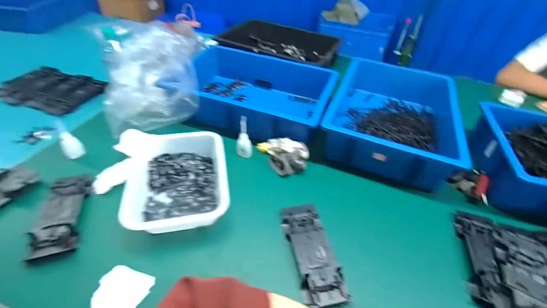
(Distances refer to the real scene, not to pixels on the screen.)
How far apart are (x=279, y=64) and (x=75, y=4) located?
50.96 inches

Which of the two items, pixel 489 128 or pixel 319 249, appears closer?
pixel 319 249

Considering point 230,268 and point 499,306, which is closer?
point 499,306

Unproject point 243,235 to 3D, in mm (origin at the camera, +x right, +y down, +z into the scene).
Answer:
(-58, 158, 513)

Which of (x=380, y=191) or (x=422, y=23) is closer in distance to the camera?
(x=380, y=191)

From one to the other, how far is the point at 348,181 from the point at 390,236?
0.16 metres

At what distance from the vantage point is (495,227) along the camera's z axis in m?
0.53

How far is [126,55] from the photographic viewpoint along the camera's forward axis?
0.62m

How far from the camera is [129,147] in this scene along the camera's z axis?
60.8 centimetres

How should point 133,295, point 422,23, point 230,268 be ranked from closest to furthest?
1. point 133,295
2. point 230,268
3. point 422,23

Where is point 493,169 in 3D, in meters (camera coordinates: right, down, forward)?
(0.512, 0.037, 0.612)

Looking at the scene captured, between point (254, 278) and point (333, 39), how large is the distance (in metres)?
0.93

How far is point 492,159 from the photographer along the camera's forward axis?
0.62 m

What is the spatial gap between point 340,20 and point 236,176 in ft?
6.46

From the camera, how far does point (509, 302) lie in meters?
0.30

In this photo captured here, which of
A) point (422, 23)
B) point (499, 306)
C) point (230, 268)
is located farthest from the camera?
point (422, 23)

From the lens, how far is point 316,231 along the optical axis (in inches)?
20.12

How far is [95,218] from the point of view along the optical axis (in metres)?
0.51

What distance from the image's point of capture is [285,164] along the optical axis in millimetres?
616

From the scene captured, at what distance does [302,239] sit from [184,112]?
422 millimetres

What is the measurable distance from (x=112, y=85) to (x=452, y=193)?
86.6 centimetres

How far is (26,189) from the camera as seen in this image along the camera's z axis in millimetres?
537

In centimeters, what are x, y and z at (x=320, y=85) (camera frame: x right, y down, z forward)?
(16.3, -24.0, 92.0)
